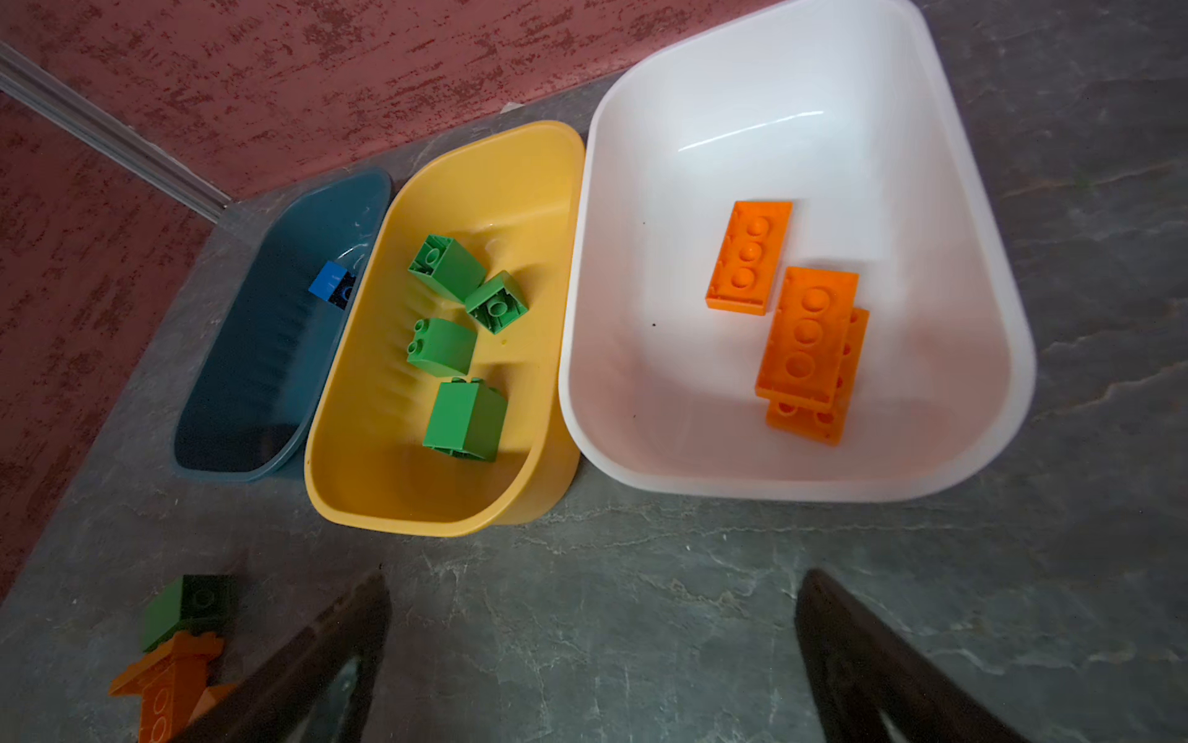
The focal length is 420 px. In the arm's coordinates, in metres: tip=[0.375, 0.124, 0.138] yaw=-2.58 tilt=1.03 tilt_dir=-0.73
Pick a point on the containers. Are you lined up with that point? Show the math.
Containers: pixel (443, 527)
Where the gripper would land if lowered vertically: (696, 601)
Offset right in the picture: about -0.094 m
Offset up in the picture: about 0.027 m
Picture right, in the arm's axes = (cos(yaw), sin(yaw)) = (cos(-2.58), sin(-2.58)) = (-0.846, -0.533)
Picture up, in the arm's axes = (-sin(yaw), cos(yaw)) = (0.533, -0.846)
Move = offset right * picture right + offset up * picture up = -0.094 * (-0.846, -0.533) + 0.027 * (0.533, -0.846) = (0.094, 0.027) m
Goal = tip + move = (0.375, 0.124) + (0.094, 0.027) = (0.469, 0.151) m
Length of the move = sqrt(0.094^2 + 0.027^2) = 0.098 m
Lined up (within 0.02 m)? 0.098 >= 0.02, so no
